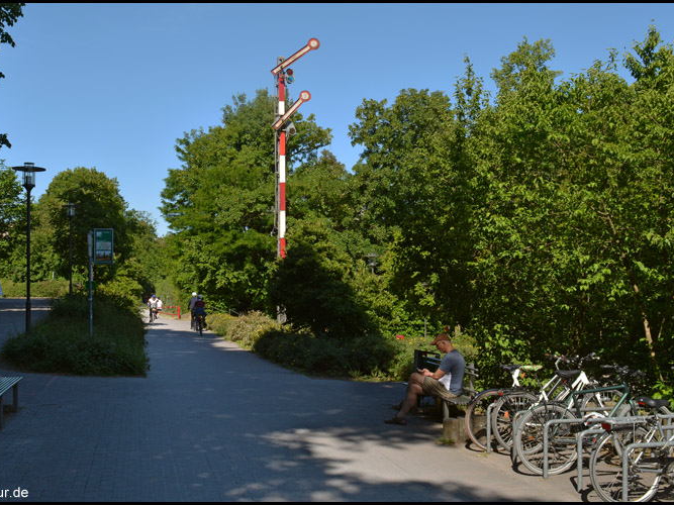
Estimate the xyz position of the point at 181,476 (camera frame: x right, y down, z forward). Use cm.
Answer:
(-144, 207, 662)

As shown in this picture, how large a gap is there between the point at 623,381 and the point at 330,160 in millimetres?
47130

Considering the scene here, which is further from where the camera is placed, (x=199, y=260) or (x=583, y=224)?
(x=199, y=260)

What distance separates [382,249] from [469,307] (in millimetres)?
29311

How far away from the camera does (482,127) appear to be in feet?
35.4

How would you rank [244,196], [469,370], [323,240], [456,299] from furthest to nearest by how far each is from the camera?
1. [244,196]
2. [323,240]
3. [456,299]
4. [469,370]

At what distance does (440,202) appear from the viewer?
12.4m

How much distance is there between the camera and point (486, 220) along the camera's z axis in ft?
30.7

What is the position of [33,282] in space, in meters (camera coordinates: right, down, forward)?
(-31.29, 3.08, 72.99)

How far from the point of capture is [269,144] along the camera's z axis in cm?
4793

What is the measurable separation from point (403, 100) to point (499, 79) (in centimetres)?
592

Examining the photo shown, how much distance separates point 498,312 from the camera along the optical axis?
34.3ft

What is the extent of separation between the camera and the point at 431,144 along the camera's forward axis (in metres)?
13.0

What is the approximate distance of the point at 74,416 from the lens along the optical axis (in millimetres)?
9777

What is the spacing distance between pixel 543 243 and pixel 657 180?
145 cm

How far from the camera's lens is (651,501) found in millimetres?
6078

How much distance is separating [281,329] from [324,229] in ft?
11.5

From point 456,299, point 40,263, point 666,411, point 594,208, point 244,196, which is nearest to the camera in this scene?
point 666,411

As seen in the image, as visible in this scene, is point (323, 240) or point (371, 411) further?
point (323, 240)

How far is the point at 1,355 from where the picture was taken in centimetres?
1541

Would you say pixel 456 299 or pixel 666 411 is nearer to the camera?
pixel 666 411

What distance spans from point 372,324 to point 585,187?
14128 mm

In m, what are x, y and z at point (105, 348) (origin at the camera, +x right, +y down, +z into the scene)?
(-5.01, 2.09, 15.40)
